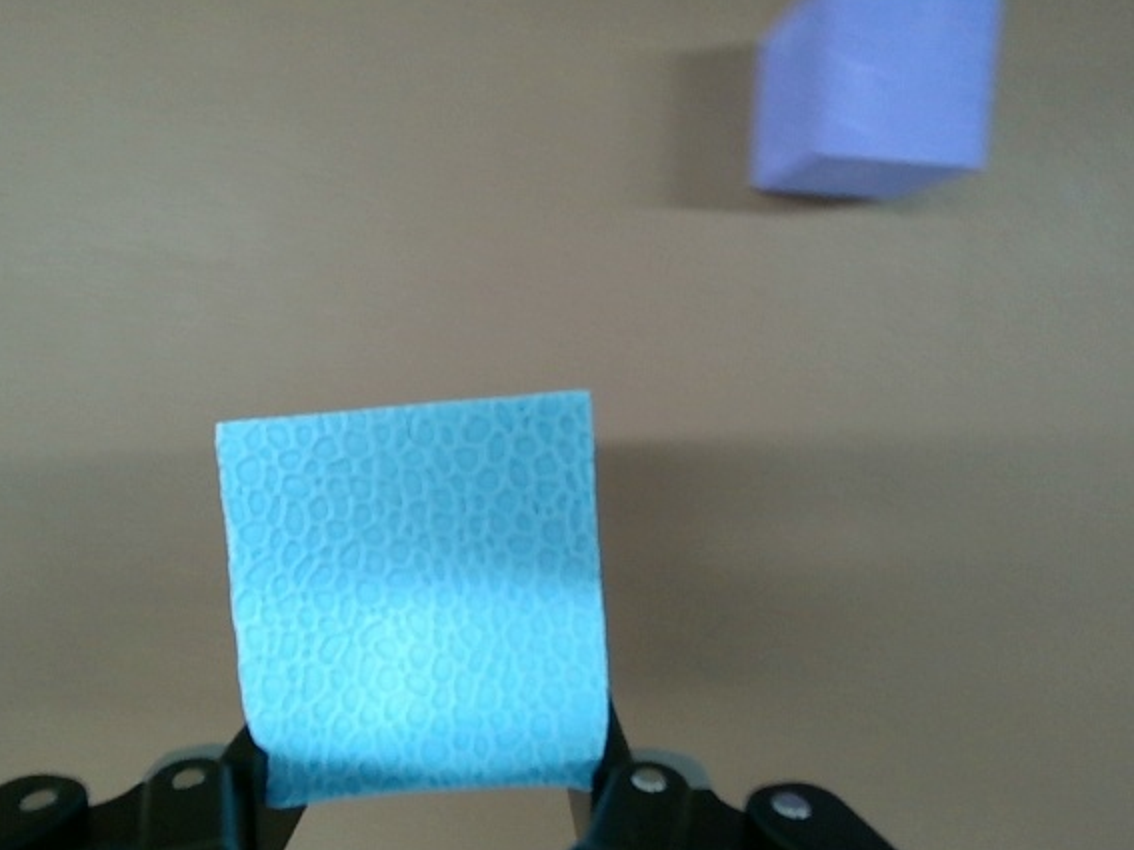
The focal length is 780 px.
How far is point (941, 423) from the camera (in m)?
0.337
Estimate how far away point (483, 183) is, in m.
0.317
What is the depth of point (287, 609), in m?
0.118
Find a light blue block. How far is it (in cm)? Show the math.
Position in the image: (417, 555)
Edge pixels: (402, 406), (433, 789)
Apparent size = √((433 - 402)² + (789 - 406)²) = 384 px
Physical size ≈ 5.9 cm
Distance = focal length · physical size / apparent size = 780 · 5.9 / 384 = 12.0 cm
